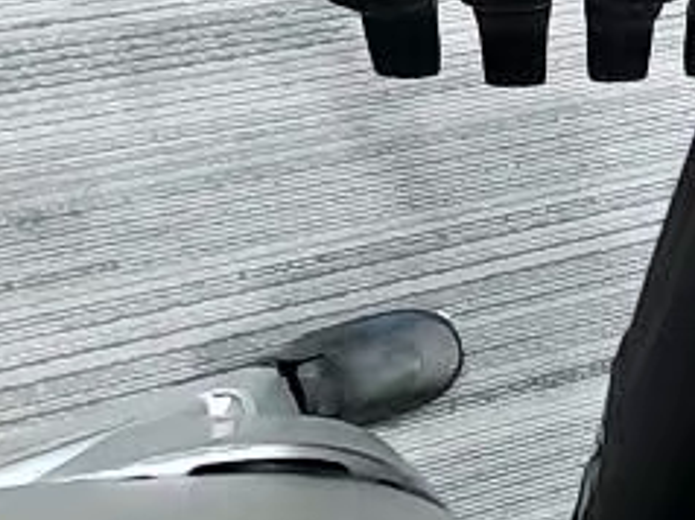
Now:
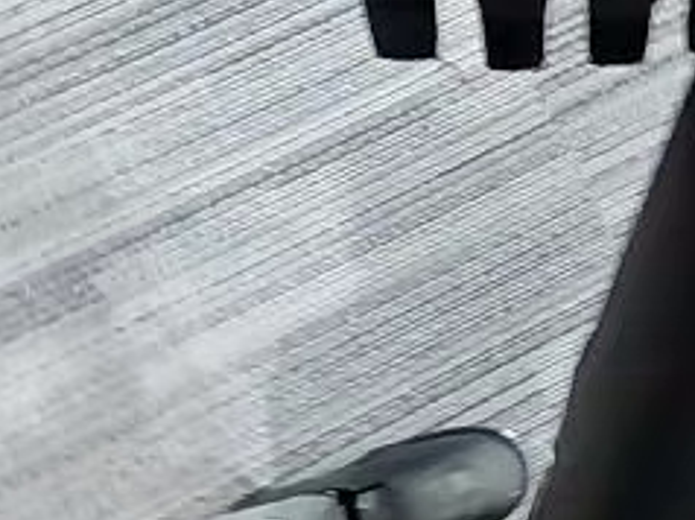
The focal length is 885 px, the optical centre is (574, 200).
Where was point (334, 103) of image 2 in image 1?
out of view
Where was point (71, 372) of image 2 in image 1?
[323, 102]
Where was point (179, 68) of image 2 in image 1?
out of view
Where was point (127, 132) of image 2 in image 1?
out of view
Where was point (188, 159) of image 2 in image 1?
out of view
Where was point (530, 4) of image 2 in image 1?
on the gripper
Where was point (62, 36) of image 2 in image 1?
out of view
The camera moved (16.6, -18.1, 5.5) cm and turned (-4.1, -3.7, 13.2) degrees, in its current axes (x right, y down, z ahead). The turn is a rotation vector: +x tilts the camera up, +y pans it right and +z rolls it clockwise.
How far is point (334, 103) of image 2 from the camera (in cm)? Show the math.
Same point in image 1: out of view, so can't triangulate
Depth by eye ≈ 59.6 cm
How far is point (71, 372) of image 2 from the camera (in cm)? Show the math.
Same point in image 1: (323, 102)
Lens distortion: small
Without the rotation = (323, 102) rotated by (4.1, 3.7, -13.2) degrees = (359, 93)
Disparity in x = 359 - 71 = 288 px
Pixels from centre = 359 - 574 = -215 px
Depth = (focal length * move right - pixels from centre * move ahead) / disparity = (885 * 16.6 - (-215) * 5.5) / 288 = (14691 - (-1182.5)) / 288 = 15873.5 / 288 = 55.1 cm
